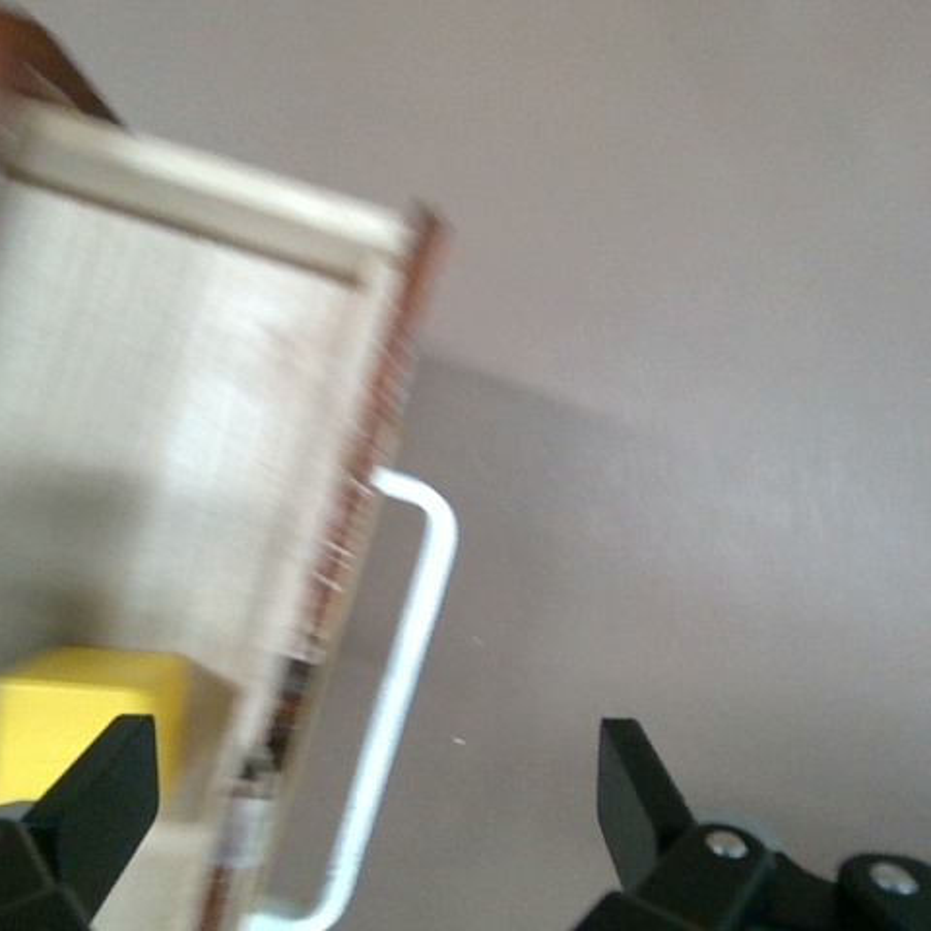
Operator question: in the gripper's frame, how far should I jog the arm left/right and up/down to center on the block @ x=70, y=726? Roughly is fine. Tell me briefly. Move 101 mm left and 23 mm down.
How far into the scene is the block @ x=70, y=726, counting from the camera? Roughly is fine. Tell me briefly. Maybe 234 mm.
